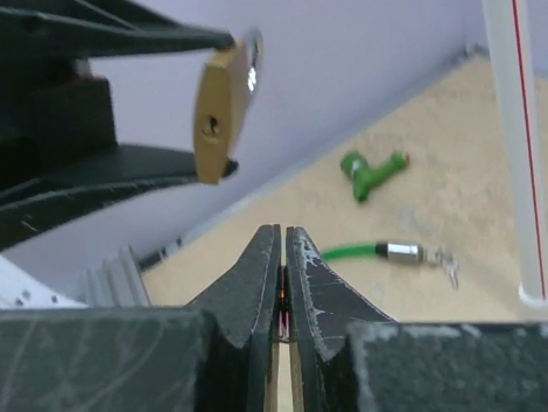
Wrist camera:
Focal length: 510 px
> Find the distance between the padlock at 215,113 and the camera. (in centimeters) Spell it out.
twenty-one centimetres
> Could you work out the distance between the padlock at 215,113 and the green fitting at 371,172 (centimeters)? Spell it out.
fifty-six centimetres
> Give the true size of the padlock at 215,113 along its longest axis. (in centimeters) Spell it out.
seven centimetres
